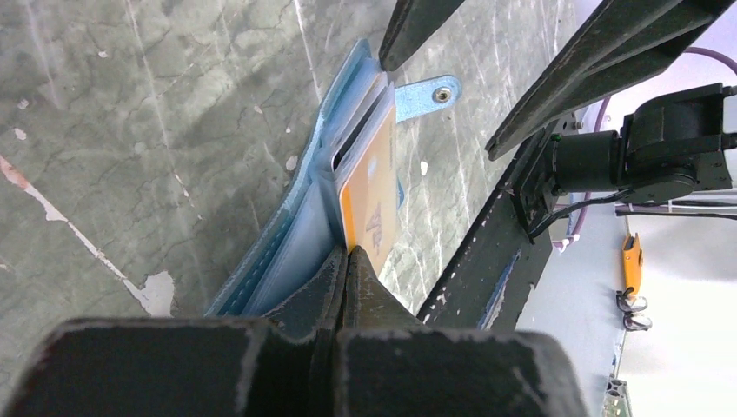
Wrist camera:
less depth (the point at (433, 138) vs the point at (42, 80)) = The point at (42, 80).
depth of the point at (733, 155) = 28.5 centimetres.
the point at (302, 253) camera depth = 12.4 centimetres.
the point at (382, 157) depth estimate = 14.9 centimetres.
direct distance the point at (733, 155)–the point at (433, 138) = 23.5 centimetres.
